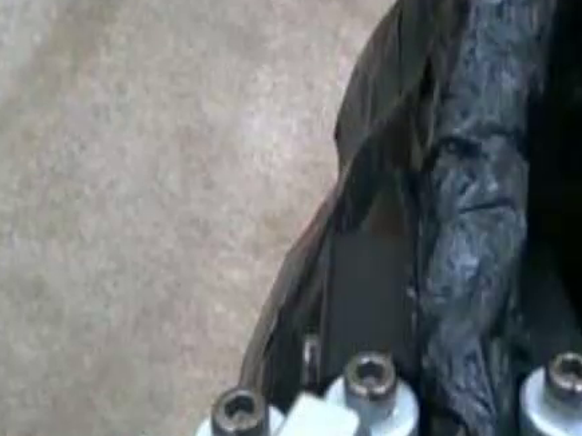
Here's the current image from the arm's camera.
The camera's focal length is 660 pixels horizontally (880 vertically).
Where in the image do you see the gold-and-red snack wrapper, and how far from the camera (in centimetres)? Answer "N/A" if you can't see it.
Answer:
N/A
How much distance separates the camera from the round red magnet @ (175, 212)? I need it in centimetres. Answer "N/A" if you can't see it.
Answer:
N/A
Which is at a greater distance from the camera, the point at (62, 137) or the point at (39, 3)?
Answer:
The point at (39, 3)
hey which is further back, the black bag @ (476, 186) or the point at (79, 272)
Answer "N/A" if you can't see it.
Answer:
The point at (79, 272)
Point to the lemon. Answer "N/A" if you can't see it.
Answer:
N/A
So how far away from us is the point at (86, 7) in this picture? I need it in centimetres.
Answer:
Around 65.8cm
